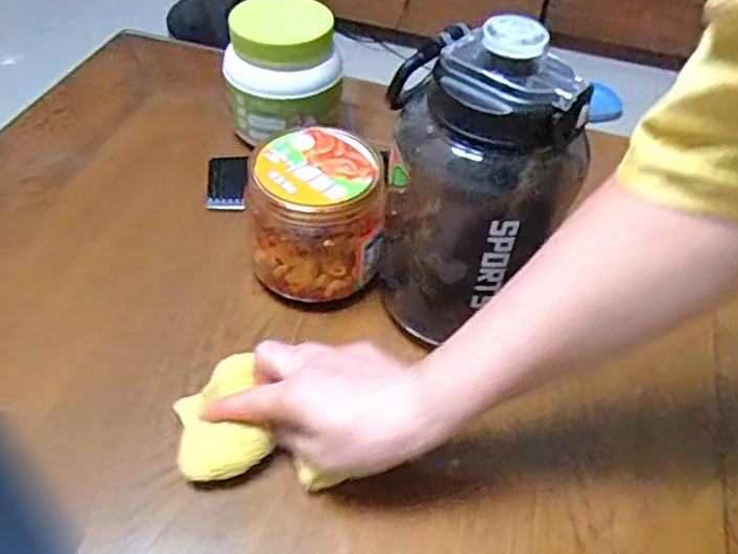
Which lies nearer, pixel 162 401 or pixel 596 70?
pixel 162 401

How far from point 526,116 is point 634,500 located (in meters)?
0.257

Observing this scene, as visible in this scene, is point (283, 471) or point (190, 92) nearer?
point (283, 471)

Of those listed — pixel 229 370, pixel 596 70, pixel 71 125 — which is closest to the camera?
pixel 229 370

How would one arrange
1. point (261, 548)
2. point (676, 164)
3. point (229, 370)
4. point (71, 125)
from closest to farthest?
point (676, 164)
point (261, 548)
point (229, 370)
point (71, 125)

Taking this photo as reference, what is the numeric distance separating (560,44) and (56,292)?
64.42 inches

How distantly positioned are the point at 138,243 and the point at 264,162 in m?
0.162

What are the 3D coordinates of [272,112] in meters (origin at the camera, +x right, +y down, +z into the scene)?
(-0.091, -0.156, 0.630)

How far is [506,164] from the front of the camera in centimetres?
40.7

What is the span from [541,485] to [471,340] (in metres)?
0.139

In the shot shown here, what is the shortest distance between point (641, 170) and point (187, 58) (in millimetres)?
593

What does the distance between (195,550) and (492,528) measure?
18.4 cm

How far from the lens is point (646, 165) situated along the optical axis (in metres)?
0.314

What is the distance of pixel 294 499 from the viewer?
43.0 cm

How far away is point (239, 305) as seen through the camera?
1.771 ft

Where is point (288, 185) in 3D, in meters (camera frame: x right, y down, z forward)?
(-0.058, -0.066, 0.479)

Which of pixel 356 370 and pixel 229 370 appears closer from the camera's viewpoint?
pixel 356 370

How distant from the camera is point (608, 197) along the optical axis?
1.116 ft

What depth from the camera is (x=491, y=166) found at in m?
0.405

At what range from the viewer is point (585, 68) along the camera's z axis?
1.871 metres

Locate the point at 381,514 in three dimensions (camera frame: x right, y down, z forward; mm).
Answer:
(8, 151, 427)

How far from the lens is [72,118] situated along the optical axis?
2.274ft

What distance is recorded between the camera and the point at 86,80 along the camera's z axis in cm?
73.5
